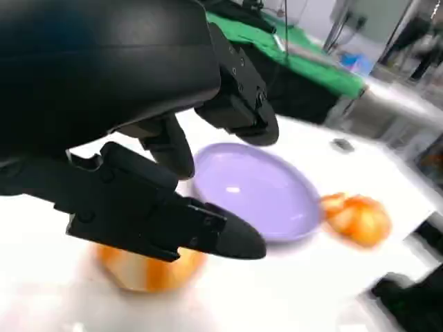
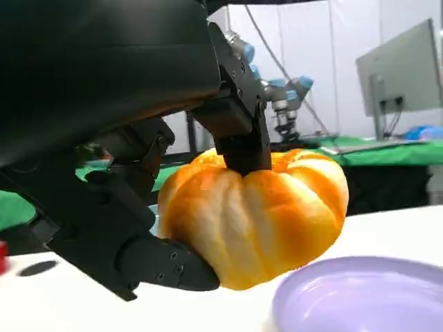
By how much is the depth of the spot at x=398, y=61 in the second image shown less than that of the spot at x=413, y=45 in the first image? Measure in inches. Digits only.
22.2
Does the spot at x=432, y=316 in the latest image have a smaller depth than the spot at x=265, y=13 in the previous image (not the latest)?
yes
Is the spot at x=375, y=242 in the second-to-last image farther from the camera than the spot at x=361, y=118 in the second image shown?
no
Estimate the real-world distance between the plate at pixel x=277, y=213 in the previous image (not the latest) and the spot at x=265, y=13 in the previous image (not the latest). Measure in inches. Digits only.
58.1
